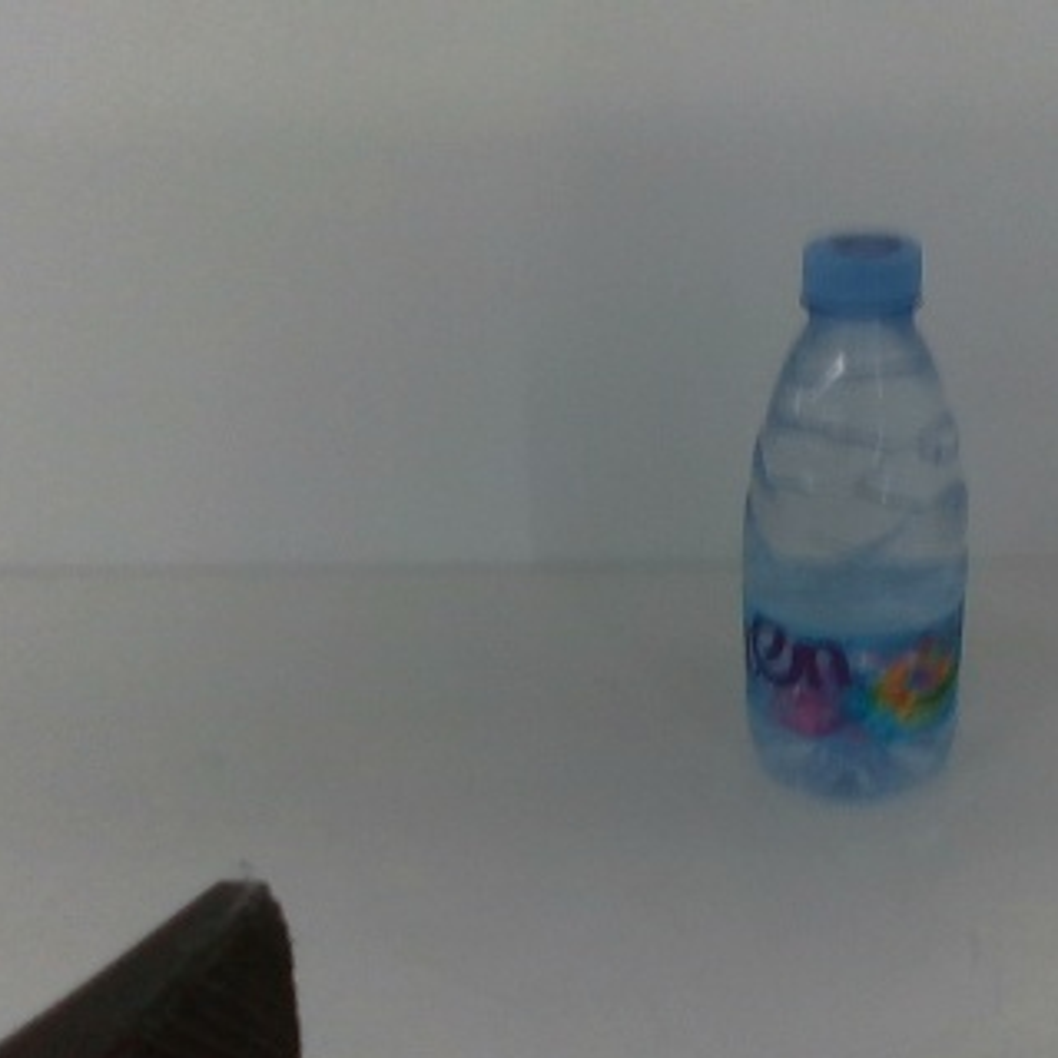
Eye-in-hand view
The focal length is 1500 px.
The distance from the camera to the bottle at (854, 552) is 16.5 inches.
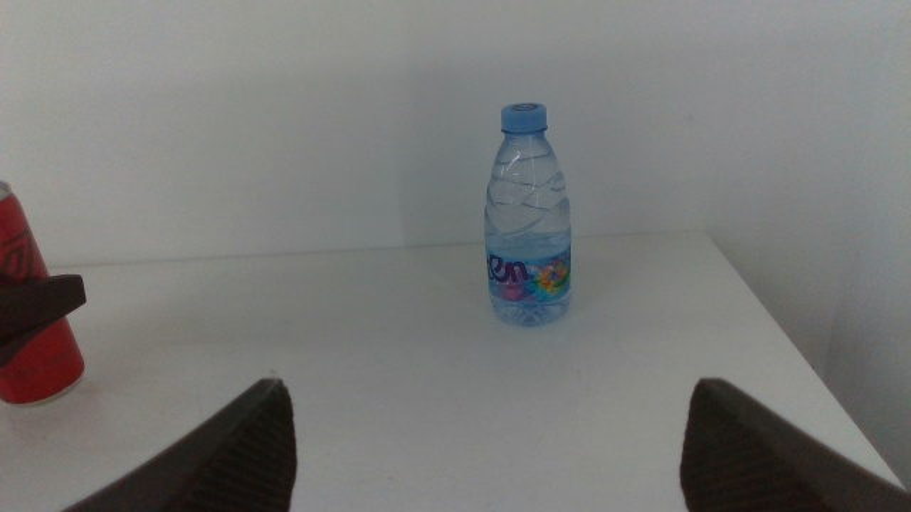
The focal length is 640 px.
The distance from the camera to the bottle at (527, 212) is 18.2 inches.
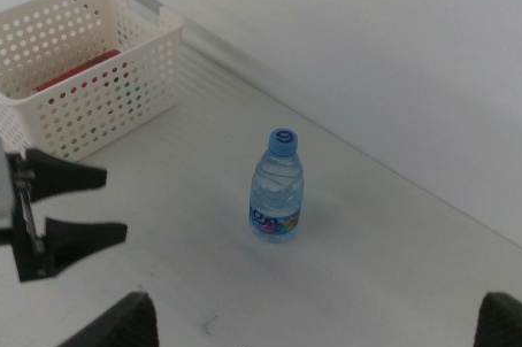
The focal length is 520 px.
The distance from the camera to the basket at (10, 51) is 28.2 inches.
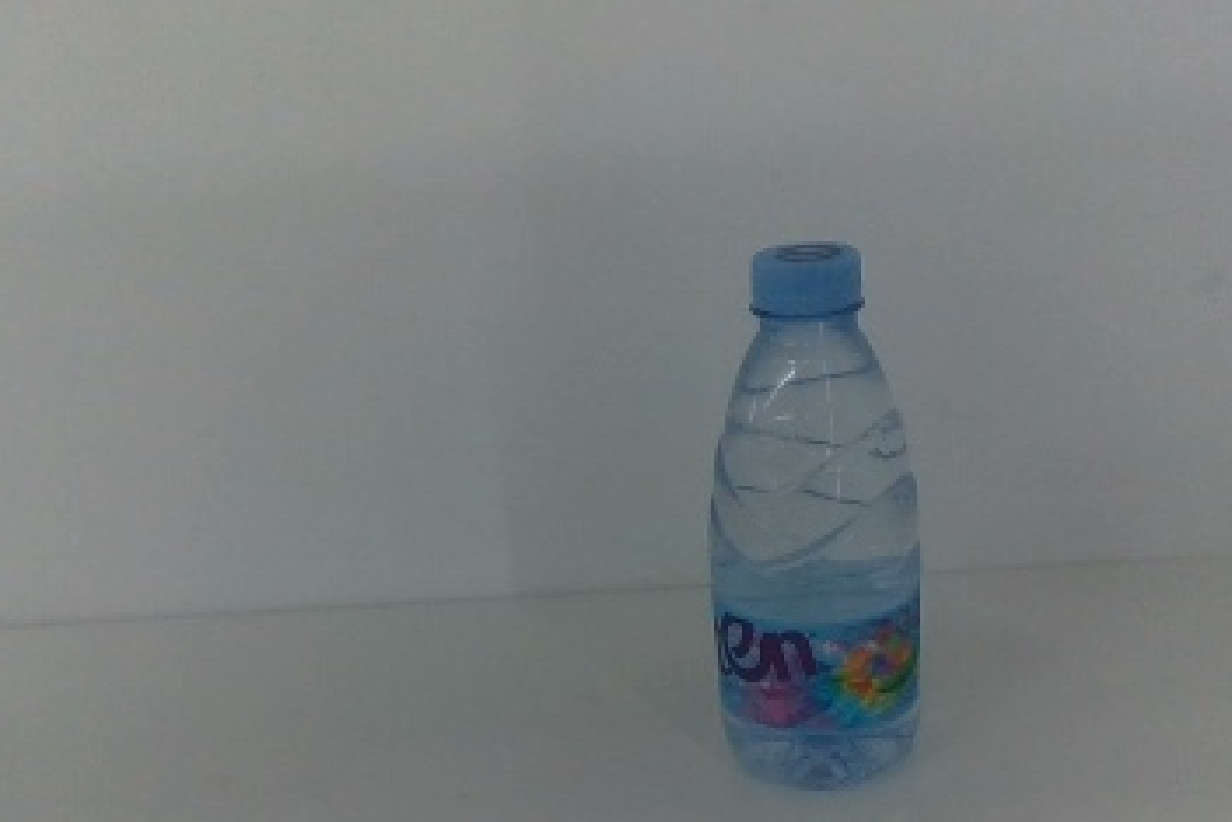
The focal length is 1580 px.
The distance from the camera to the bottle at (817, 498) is 18.3 inches.
